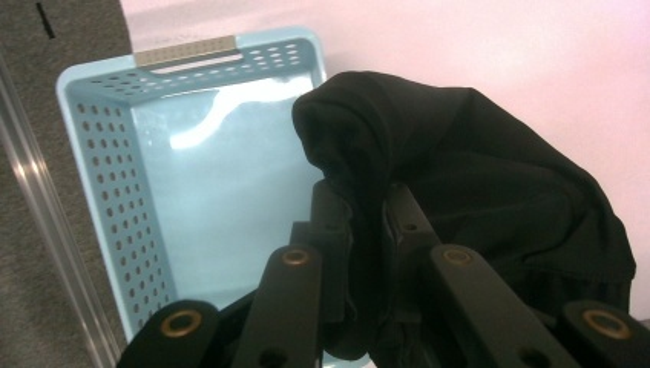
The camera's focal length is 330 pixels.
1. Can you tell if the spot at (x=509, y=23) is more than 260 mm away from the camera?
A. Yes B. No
A.
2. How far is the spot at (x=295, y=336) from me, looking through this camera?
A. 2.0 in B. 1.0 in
A.
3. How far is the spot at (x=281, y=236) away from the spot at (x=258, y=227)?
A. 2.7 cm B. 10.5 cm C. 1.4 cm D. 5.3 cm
A.
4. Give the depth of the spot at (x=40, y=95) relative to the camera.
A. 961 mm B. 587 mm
A.
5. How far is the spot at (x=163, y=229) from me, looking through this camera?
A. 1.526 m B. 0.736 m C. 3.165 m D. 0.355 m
D.
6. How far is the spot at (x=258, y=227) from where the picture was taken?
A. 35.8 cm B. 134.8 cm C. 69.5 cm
A.
